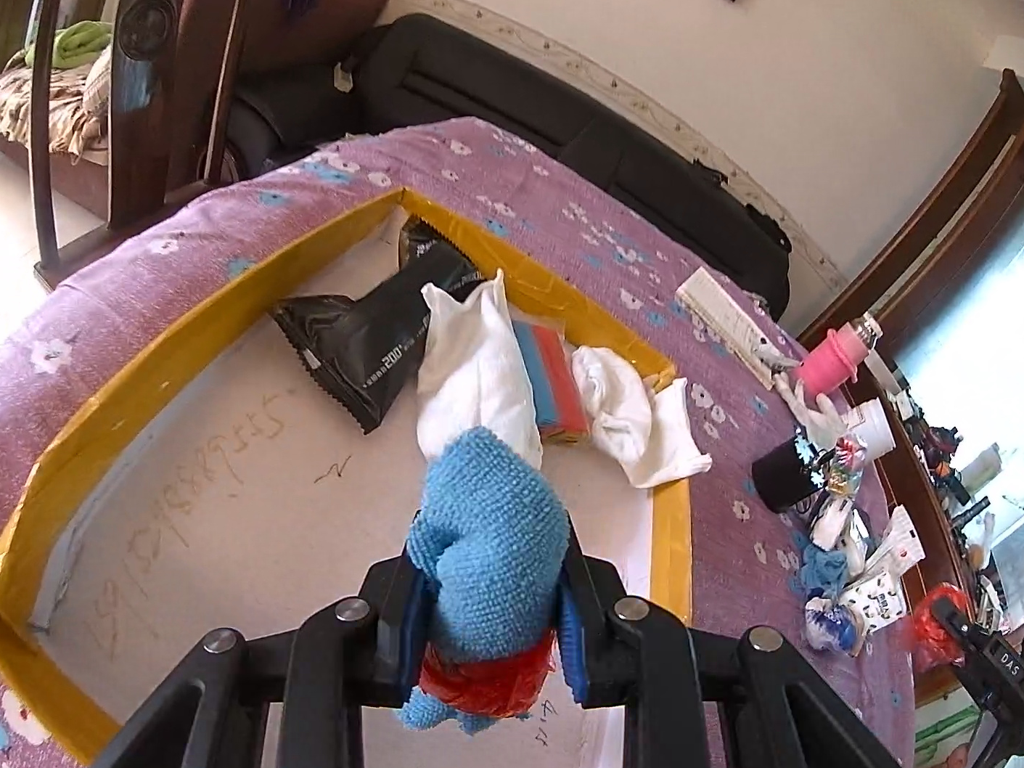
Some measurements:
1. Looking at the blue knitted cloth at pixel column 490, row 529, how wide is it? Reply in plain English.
Close to 3.3cm.
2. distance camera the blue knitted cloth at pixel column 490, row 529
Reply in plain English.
The camera is 8.5cm from the blue knitted cloth at pixel column 490, row 529.
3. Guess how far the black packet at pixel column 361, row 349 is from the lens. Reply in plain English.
Somewhere near 18.7cm.
